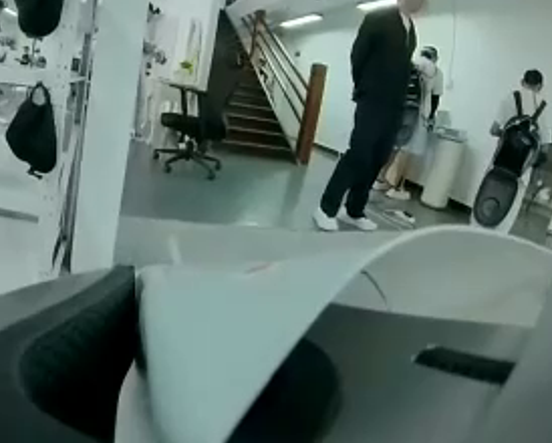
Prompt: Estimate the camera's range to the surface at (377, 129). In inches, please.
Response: Maybe 77.0 in.

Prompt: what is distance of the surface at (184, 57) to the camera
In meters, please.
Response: Its depth is about 3.195 m.

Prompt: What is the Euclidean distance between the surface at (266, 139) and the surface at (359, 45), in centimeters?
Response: Around 237.7 cm, point to point.

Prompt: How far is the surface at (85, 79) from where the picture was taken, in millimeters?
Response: It's roughly 1035 mm from the lens.

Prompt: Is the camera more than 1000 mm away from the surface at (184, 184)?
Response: yes

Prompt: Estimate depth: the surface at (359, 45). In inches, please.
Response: Close to 71.1 in.

